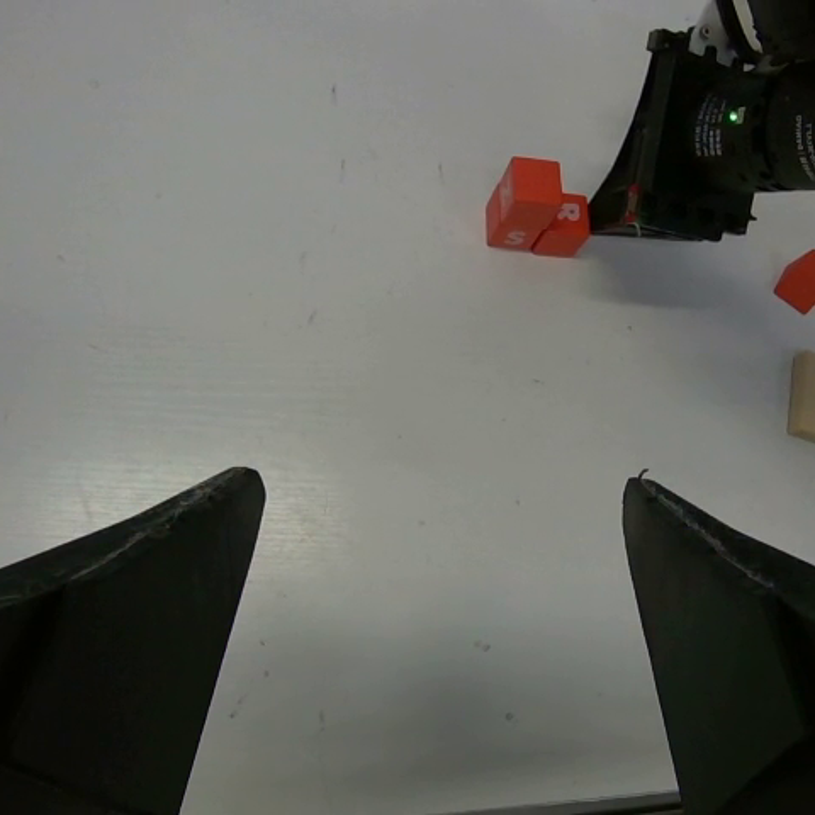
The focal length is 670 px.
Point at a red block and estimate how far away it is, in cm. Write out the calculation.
Pixel: (523, 204)
Edge pixels: (503, 246), (546, 160)
Span in the image = √((546 - 503)² + (246 - 160)²) = 96 px
True span ≈ 6.0 cm
Distance from the camera = focal length · true span / span in the image = 670 · 6.0 / 96 = 41.9 cm
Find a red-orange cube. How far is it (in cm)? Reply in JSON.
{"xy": [810, 275], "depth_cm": 46.9}
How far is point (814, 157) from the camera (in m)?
0.271
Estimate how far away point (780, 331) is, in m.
0.470
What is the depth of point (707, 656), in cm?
9.6
